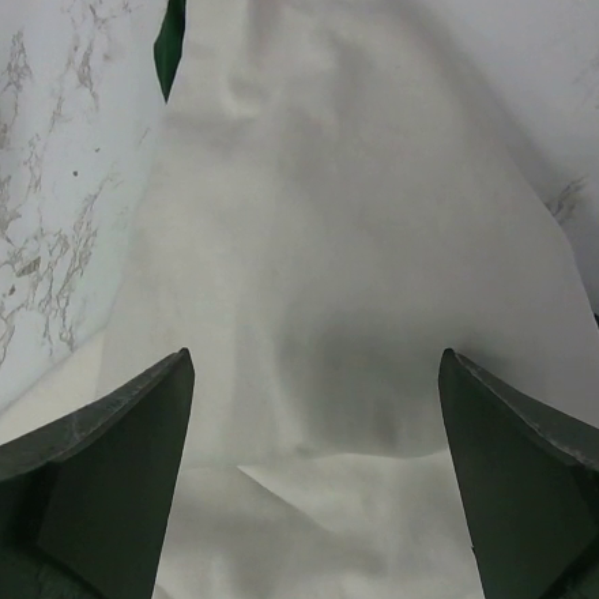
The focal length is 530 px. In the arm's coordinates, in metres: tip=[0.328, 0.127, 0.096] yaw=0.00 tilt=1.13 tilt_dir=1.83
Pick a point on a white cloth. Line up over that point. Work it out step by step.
White cloth: at (341, 226)
Going straight down, the gripper lands at: (349, 370)
Offset right in the image: about -0.001 m
Offset up in the image: about 0.047 m
Image right, in the arm's axes = (cos(yaw), sin(yaw)) = (cos(0.00), sin(0.00)) = (1.000, 0.000)
Image up, in the arm's axes = (-sin(yaw), cos(yaw)) = (0.000, 1.000)
Move = offset right * image right + offset up * image up = -0.001 * (1.000, 0.000) + 0.047 * (0.000, 1.000) = (-0.001, 0.047) m
Goal = tip + move = (0.328, 0.127) + (-0.001, 0.047) = (0.327, 0.174) m
Length of the move = sqrt((-0.001)^2 + 0.047^2) = 0.047 m
Lined up before the move (within 0.02 m)? 0.047 >= 0.02, so no
